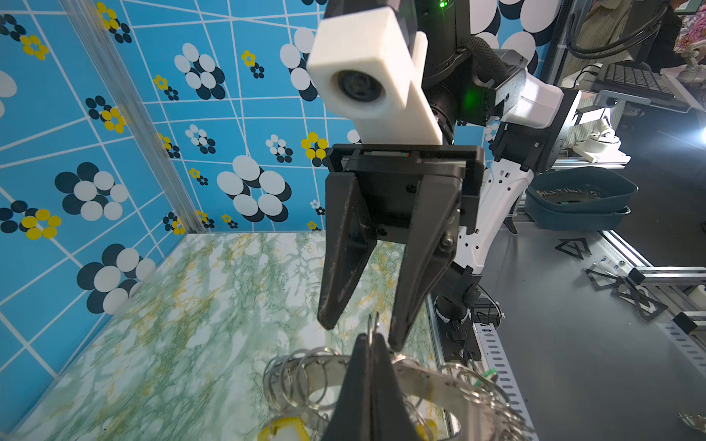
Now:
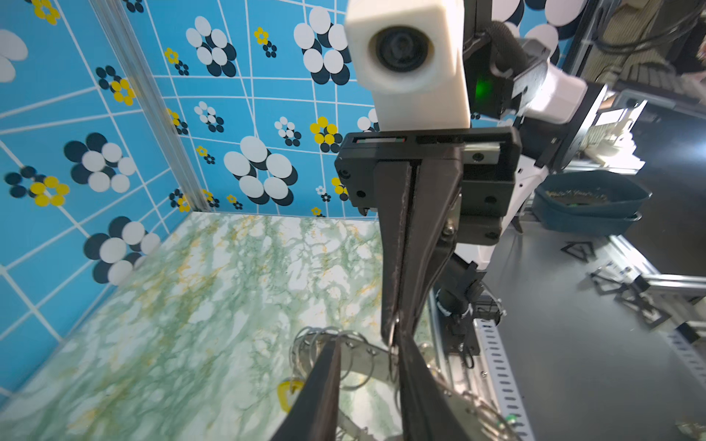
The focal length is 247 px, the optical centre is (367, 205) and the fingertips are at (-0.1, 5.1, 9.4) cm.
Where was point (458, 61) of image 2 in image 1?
[413, 93]
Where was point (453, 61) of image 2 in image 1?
[403, 96]
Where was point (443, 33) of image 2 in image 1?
[386, 77]
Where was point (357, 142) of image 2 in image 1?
[342, 159]
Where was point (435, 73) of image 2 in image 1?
[388, 105]
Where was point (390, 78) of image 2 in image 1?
[354, 107]
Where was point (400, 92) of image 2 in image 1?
[364, 118]
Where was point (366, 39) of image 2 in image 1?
[326, 78]
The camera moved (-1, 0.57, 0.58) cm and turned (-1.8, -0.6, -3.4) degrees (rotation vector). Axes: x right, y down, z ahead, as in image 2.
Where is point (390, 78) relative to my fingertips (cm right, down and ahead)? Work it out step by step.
Same point in image 1: (354, 107)
Lens distortion: small
Corrected for the turn = (354, 107) rotated by (1.8, 0.6, 3.4) degrees = (363, 97)
Shift in x = 363 - 390 = -27 px
Pixels from centre = 363 - 367 = -4 px
Depth = (focal length * move right - pixels from centre * move ahead) / shift = (247 * (-1) - (-4) * 0.58) / (-27) = (-247 - (-2.32)) / (-27) = -244.68 / (-27) = 9.1 cm
Right of the camera: about 0.8 cm
Down from the camera: about -4.3 cm
From the fingertips = (right, down, depth) - fingertips = (0.8, -4.3, 9.1) - (-0.1, 5.1, 9.4) = (0.9, -9.4, -0.3) cm
Between the fingers? no
